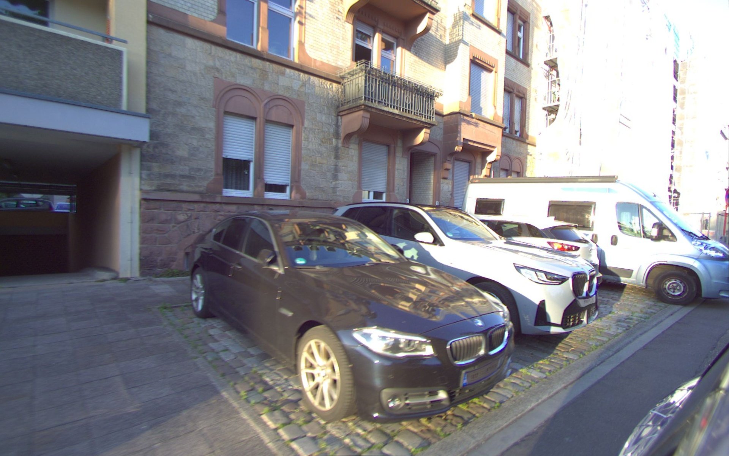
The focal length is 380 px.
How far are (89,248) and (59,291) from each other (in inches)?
271

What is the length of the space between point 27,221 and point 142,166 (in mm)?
18378

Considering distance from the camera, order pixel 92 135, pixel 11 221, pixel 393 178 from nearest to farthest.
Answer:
pixel 92 135 → pixel 393 178 → pixel 11 221

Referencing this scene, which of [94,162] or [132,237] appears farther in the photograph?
[94,162]

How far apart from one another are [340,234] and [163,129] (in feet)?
16.2

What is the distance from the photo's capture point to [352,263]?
12.0 ft

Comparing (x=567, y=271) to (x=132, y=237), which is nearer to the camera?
(x=567, y=271)

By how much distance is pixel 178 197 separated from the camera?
7.59 metres

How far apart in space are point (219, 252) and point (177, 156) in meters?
4.12

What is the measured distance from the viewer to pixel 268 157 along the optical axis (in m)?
9.25

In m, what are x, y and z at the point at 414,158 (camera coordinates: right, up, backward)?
(2.04, 2.33, -14.08)

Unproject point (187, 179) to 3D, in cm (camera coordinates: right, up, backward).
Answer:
(-359, 88, -788)

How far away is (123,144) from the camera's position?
7.13m

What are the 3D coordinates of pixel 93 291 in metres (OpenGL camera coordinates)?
(-4.29, -1.05, -6.08)

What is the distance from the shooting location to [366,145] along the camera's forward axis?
11.3m

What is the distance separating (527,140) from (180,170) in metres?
15.1

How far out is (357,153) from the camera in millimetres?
10796

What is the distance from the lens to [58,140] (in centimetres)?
675

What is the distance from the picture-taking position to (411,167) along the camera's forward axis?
46.4ft

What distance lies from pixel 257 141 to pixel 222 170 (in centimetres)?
113

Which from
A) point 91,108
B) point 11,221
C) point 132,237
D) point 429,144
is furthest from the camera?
point 11,221

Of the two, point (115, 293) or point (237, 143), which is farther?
point (237, 143)

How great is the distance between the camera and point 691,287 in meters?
7.21
